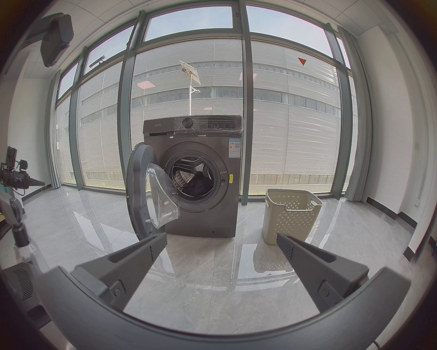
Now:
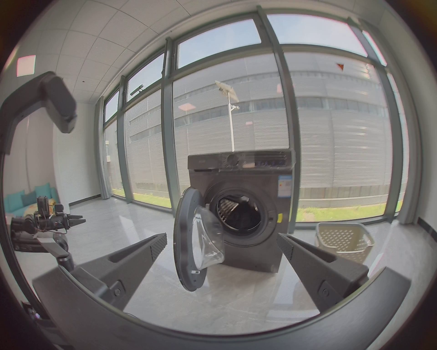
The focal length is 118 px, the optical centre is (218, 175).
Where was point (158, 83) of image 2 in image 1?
[120, 54]
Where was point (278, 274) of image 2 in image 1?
[235, 238]
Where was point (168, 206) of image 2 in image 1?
[122, 188]
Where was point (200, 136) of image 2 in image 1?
[157, 111]
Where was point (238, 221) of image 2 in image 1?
[192, 187]
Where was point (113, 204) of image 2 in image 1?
[64, 192]
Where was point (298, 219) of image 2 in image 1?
[250, 193]
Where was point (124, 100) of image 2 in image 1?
[82, 73]
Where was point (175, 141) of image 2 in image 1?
[130, 116]
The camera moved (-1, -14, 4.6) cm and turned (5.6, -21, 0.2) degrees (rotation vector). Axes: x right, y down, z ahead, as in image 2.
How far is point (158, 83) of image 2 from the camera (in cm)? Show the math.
In image 1: (120, 54)
Lens distortion: too large to triangulate
Depth by eye ≈ 139.2 cm
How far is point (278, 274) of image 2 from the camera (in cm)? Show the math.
In image 1: (235, 238)
Lens distortion: too large to triangulate
Depth by eye ≈ 61.2 cm
